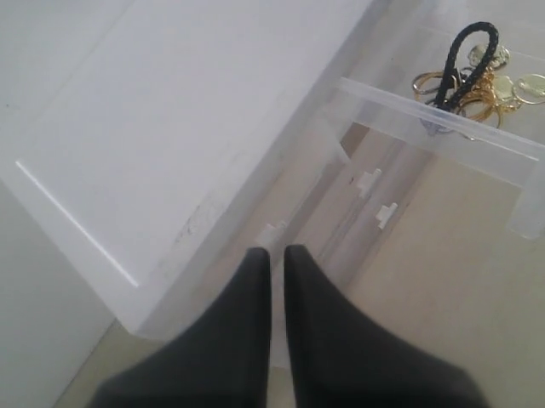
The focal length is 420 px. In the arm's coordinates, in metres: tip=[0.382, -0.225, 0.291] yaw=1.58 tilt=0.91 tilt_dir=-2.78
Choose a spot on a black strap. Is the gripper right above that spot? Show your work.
Black strap: at (473, 29)
Going straight down, the gripper lands at: (350, 336)
Offset right in the picture: about 0.094 m
Offset up in the picture: about 0.219 m
Picture right, in the arm's axes = (cos(yaw), sin(yaw)) = (cos(1.58), sin(1.58)) = (-0.009, 1.000)
Picture up, in the arm's axes = (-sin(yaw), cos(yaw)) = (-1.000, -0.009)
Move = offset right * picture right + offset up * picture up = 0.094 * (-0.009, 1.000) + 0.219 * (-1.000, -0.009) = (-0.220, 0.092) m
New position = tip + move = (0.382, -0.225) + (-0.220, 0.092) = (0.162, -0.133) m
Length of the move = sqrt((-0.220)^2 + 0.092^2) = 0.238 m
Lined up (within 0.02 m)? 0.238 >= 0.02, so no
